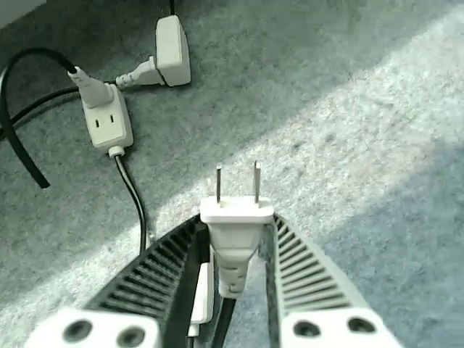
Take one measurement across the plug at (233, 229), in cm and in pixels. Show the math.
Real span ≈ 2.4 cm
Opposite edges: (210, 236), (272, 220)
Apparent span = √((272 − 210)² + (236 − 220)²) = 64 px
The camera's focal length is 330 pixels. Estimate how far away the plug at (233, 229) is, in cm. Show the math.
Depth = focal length × real span / apparent span = 330 × 2.4 / 64 = 12.4 cm
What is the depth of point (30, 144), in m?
0.277
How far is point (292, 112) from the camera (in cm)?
26.8
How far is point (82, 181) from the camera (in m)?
0.261
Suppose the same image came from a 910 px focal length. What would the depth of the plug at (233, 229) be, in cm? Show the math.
Depth = focal length × real span / apparent span = 910 × 2.4 / 64 = 34.1 cm
